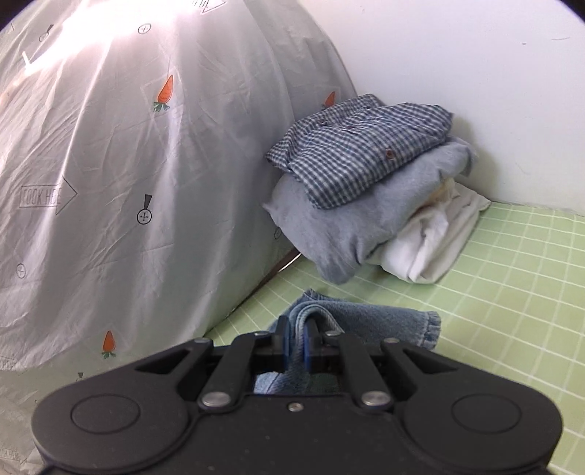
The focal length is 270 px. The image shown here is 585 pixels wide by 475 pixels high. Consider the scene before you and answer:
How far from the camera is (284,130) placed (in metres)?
0.54

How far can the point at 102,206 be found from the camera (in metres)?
0.37

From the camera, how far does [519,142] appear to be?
1.154 feet

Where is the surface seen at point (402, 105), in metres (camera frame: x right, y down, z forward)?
(0.203, -0.296, 0.449)

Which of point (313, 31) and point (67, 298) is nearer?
point (67, 298)

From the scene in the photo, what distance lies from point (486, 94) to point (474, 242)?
286 mm

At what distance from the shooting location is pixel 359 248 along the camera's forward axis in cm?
40.7

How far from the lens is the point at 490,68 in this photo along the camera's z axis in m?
0.31

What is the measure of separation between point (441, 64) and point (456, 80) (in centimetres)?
4.3

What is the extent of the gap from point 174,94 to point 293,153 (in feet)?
0.86

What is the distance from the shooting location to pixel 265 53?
48.2cm

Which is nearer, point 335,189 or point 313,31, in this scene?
point 335,189

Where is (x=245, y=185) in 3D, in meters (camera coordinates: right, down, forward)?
(-0.108, -0.139, 0.525)

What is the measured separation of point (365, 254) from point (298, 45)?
0.53m

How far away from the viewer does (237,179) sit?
1.672ft

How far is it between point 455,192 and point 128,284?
66.8cm

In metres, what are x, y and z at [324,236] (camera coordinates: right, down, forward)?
(0.040, -0.030, 0.424)

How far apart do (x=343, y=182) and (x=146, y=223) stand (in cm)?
34.1

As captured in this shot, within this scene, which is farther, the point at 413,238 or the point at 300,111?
the point at 300,111

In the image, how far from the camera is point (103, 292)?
0.40 meters

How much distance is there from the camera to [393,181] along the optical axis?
395 millimetres
